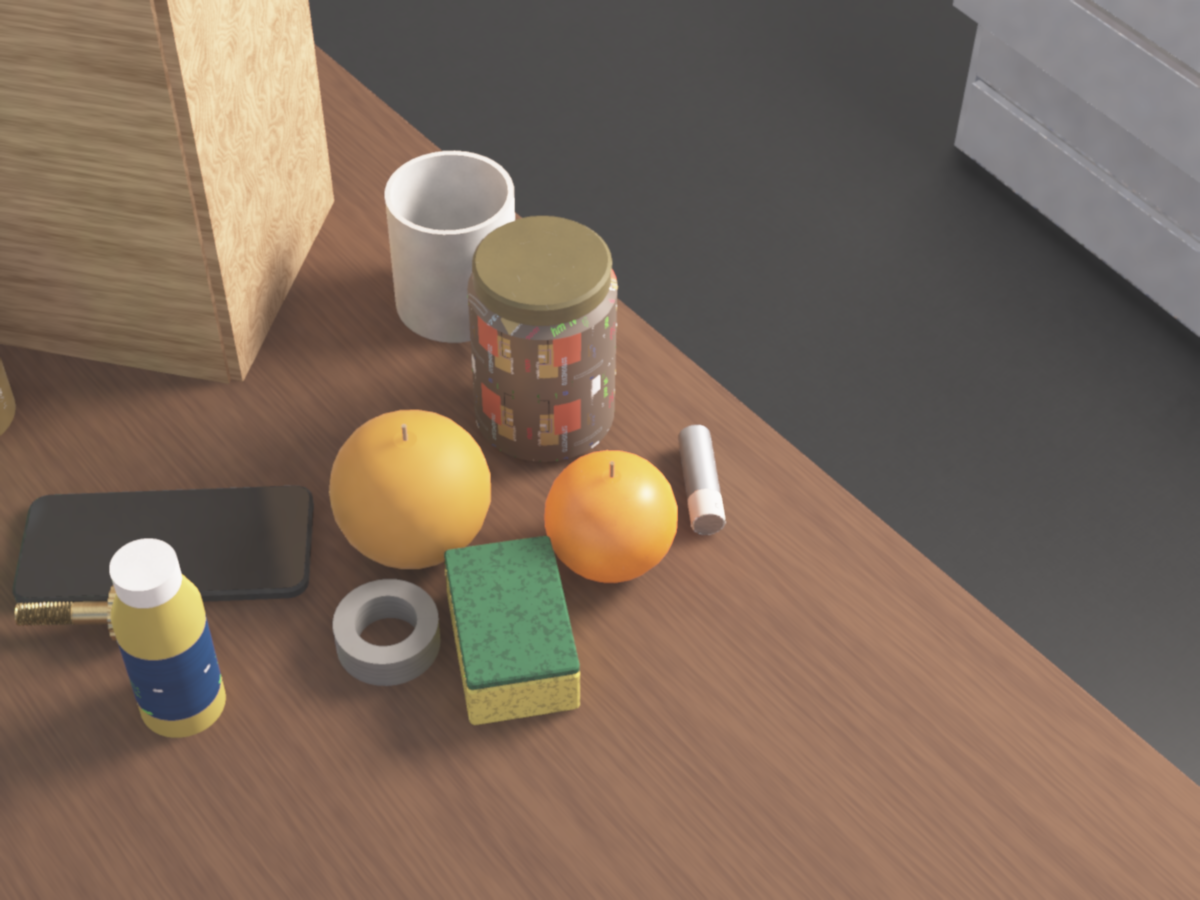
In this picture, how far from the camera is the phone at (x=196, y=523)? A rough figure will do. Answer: Estimated at 38 inches.
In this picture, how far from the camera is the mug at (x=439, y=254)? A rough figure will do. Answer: Estimated at 40 inches.
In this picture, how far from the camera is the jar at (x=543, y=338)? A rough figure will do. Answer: Estimated at 37 inches.
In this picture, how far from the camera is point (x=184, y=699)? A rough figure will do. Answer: Estimated at 34 inches.
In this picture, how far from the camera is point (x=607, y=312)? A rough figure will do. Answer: Estimated at 37 inches.
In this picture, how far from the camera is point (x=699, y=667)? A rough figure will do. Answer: Estimated at 36 inches.
